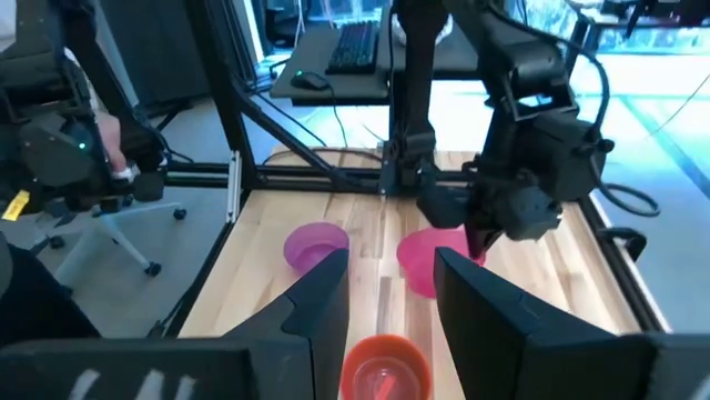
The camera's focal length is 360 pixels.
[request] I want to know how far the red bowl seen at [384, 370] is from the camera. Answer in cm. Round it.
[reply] 49 centimetres
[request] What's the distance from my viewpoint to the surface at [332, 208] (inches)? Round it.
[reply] 31 inches
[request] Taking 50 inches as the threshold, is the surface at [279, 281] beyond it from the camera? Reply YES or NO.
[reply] NO
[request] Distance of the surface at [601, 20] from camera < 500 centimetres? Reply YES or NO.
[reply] YES
